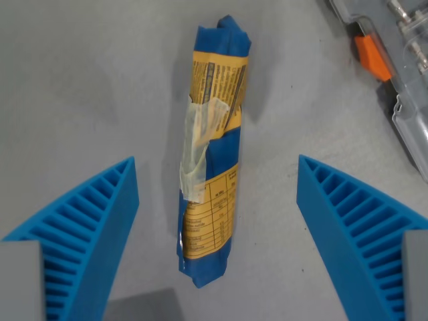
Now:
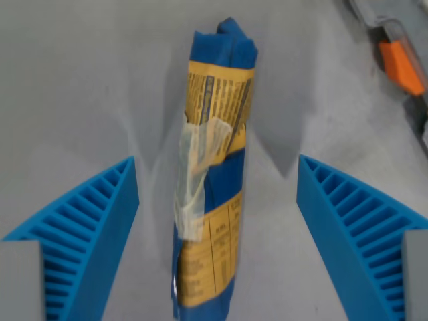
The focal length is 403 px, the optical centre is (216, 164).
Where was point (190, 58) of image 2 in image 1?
[195, 49]
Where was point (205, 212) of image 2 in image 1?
[206, 179]
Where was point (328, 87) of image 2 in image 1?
[312, 75]
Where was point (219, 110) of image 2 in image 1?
[218, 91]
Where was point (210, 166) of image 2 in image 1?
[211, 140]
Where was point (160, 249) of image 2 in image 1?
[167, 215]
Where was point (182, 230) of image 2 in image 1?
[187, 192]
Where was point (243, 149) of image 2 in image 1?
[239, 128]
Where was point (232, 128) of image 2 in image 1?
[229, 107]
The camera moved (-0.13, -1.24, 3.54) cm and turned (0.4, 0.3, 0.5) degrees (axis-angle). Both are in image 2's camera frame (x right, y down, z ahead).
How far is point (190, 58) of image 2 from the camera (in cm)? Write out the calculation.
Match in image 1: (195, 49)
Lens distortion: small
Without the rotation = (195, 49) rotated by (-0.4, -0.3, -0.5) degrees = (192, 52)
Disparity in y = 52 - 58 = -6 px, too small to triangulate
Depth by eye: about 17.0 cm
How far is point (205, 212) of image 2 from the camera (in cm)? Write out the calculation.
Match in image 1: (206, 179)
Lens distortion: small
Without the rotation = (206, 179) rotated by (-0.4, -0.3, -0.5) degrees = (204, 182)
Disparity in y = 182 - 212 = -30 px
Pixels from centre = 182 - 164 = 18 px
Depth = (focal length * move down - pixels from centre * move ahead) / disparity = (403 * (-1.24) - 18 * 3.54) / (-30) = (-499.72 - 63.72) / (-30) = -563.44 / (-30) = 18.8 cm
